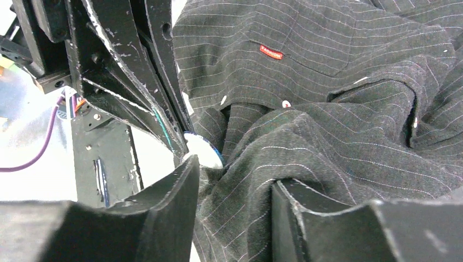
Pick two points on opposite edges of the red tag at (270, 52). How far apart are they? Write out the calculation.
Physical size: about 2.4 cm
Opposite edges: (260, 48), (281, 57)
Size in pixels = sqrt((281 - 260)^2 + (57 - 48)^2) = 23 px
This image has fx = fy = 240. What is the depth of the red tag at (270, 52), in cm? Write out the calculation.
Distance = focal length * physical size / size in pixels = 240 * 2.4 / 23 = 25.0 cm
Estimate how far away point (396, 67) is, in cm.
18.9
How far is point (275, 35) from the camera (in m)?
0.24
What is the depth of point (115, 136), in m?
0.39
